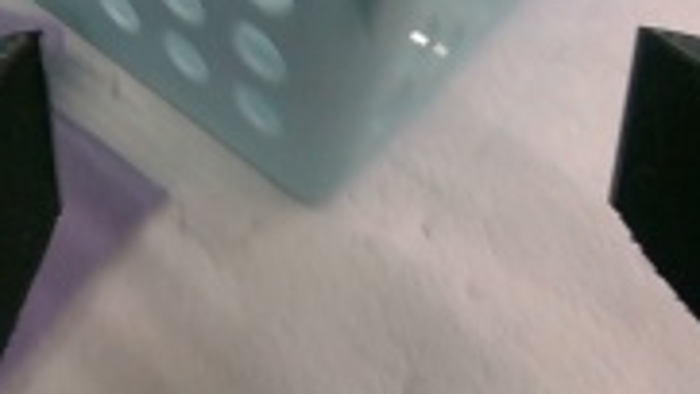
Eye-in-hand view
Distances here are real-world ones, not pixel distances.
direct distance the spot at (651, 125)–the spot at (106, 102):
94 mm
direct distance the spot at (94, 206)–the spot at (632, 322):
92 mm
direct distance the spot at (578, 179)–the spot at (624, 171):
48 mm
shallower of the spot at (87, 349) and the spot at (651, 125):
the spot at (651, 125)
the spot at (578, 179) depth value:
159 mm
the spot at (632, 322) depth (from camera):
146 mm
